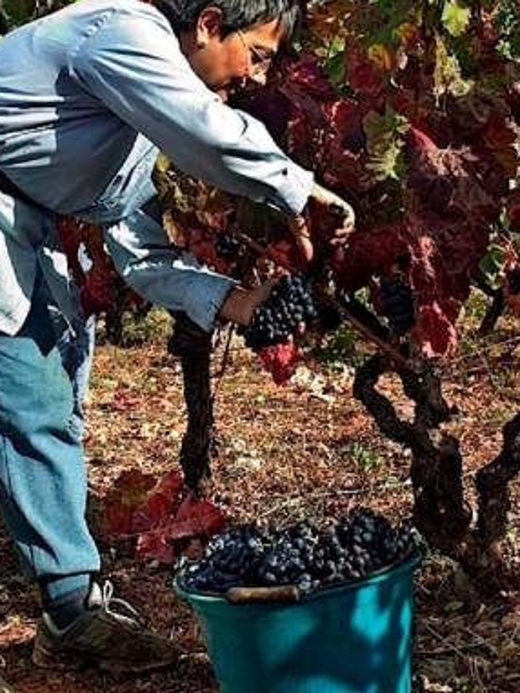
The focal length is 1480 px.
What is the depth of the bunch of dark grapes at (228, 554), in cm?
266.0
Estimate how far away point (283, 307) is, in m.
2.908
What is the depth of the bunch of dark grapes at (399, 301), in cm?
302.9
